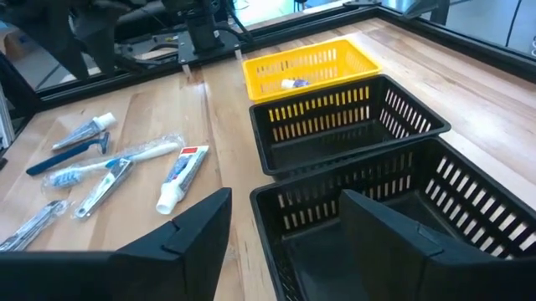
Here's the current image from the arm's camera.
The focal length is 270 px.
Q1. Find the distance between the black basket at pixel [351, 125] and the camera. Report lengths in centimetres.
A1. Depth: 31.8 centimeters.

Q2. State the lateral offset of the black basket at pixel [351, 125] with respect to the gripper tips. Report lengths in centimetres.
A2. Looks like 9.0 centimeters right.

